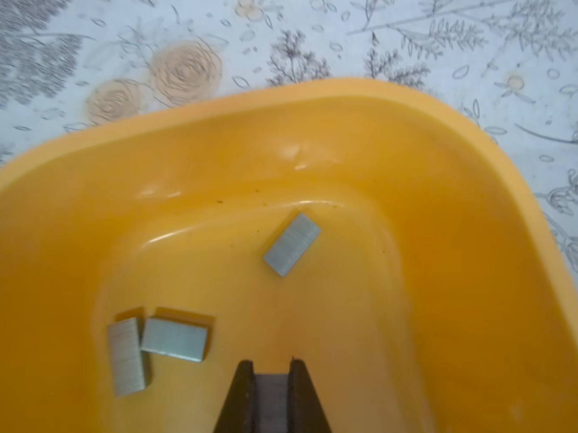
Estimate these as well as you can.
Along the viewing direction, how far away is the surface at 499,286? 90mm.
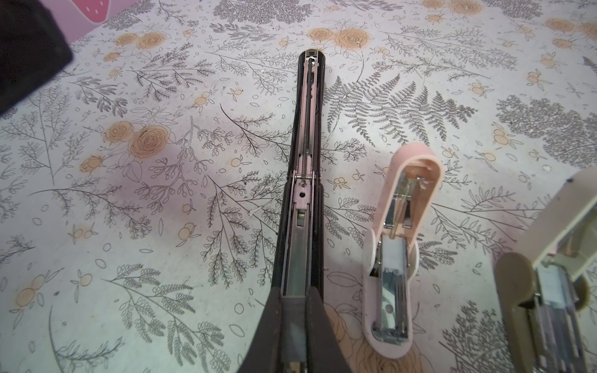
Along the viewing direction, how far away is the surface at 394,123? 203mm.
